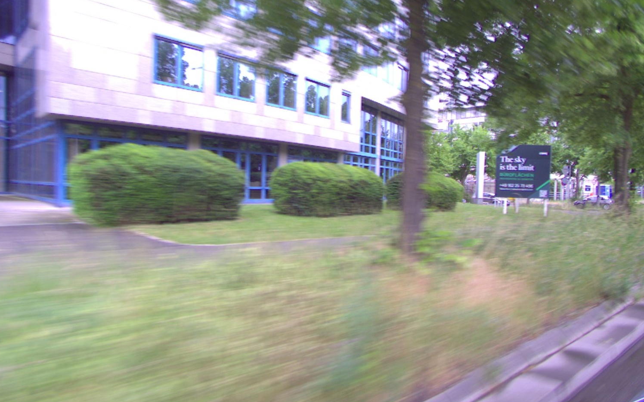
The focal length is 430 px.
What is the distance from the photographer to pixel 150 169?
35.9ft

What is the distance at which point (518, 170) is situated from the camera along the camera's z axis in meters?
25.3

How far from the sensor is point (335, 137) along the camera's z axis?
2534cm

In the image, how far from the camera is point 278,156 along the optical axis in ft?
76.0

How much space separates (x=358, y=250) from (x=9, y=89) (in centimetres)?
2592

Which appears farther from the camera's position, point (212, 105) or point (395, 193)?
point (395, 193)

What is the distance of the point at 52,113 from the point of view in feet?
47.0

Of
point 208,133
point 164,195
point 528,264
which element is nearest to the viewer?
point 528,264

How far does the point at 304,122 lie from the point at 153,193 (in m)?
13.1

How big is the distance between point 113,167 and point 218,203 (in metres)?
3.09

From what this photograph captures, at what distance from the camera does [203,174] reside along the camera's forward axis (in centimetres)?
1197

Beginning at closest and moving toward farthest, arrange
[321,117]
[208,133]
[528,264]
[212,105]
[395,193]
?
[528,264]
[212,105]
[208,133]
[395,193]
[321,117]

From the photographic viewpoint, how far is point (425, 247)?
491 centimetres

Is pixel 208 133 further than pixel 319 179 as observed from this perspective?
Yes

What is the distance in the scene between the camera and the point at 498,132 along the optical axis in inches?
549

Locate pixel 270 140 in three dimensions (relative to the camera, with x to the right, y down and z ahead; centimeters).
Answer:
(-273, -311, 2263)

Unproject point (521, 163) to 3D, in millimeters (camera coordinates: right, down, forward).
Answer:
(11347, -2080, 25256)

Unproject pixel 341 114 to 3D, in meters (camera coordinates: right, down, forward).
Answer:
(1.15, -5.02, 25.69)

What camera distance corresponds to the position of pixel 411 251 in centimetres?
503

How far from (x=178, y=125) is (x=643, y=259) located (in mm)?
15544

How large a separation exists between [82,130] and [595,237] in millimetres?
16928

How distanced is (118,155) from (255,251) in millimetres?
7689
